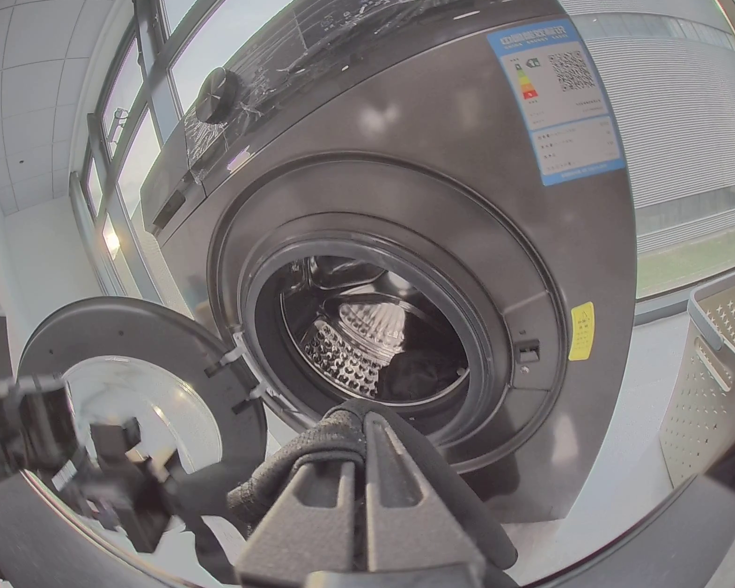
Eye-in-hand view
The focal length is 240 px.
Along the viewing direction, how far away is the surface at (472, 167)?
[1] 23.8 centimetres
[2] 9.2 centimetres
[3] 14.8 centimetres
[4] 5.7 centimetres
3
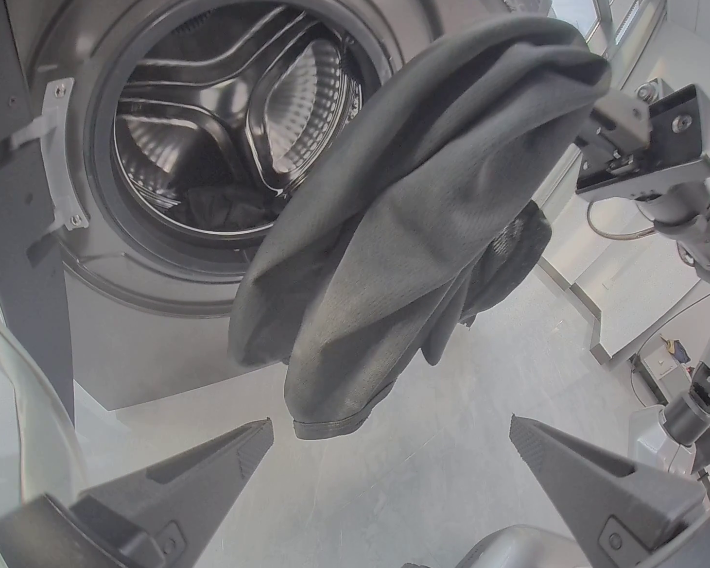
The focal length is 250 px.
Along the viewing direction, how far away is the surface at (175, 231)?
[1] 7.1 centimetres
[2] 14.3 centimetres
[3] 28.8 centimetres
3
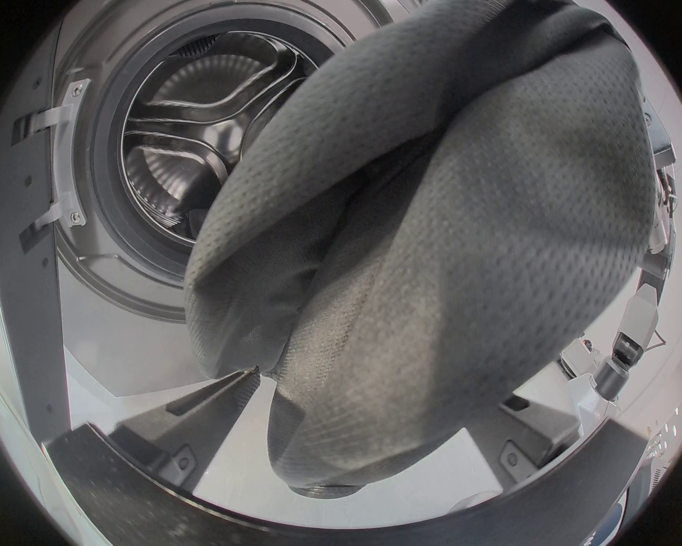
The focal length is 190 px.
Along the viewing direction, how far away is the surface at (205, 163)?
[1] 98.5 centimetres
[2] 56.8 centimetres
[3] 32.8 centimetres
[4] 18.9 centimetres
3
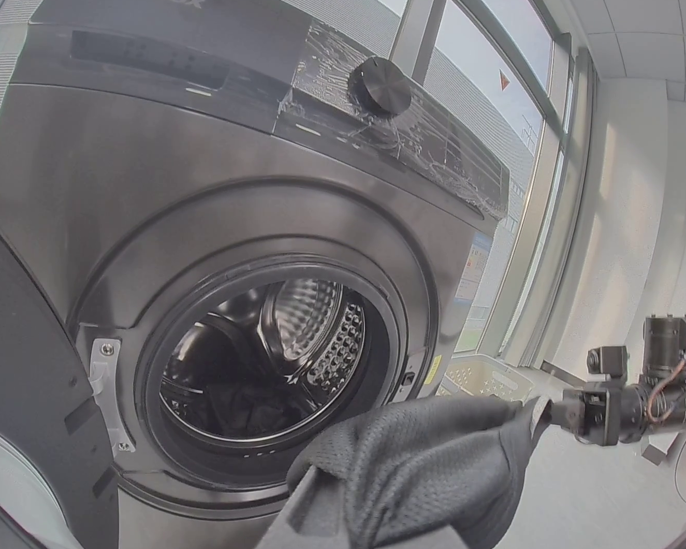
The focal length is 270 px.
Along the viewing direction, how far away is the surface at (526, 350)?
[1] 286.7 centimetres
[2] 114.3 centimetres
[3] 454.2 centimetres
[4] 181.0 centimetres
4
